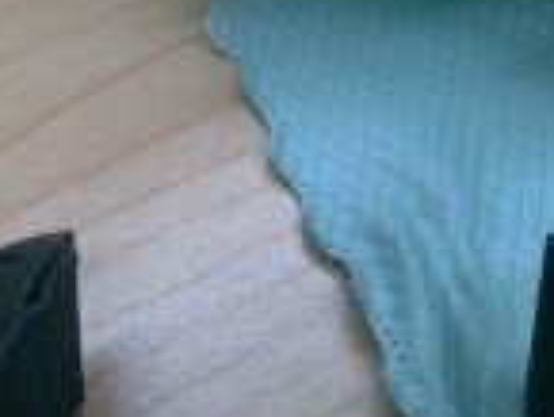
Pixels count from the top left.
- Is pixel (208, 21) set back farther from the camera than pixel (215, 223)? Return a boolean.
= True
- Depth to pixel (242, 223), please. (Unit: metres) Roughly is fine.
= 0.12
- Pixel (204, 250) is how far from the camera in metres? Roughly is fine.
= 0.12
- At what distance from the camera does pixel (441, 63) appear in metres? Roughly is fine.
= 0.14
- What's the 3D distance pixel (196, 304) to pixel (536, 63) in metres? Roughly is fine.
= 0.07
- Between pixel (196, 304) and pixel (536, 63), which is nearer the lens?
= pixel (196, 304)
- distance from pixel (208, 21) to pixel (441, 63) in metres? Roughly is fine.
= 0.04
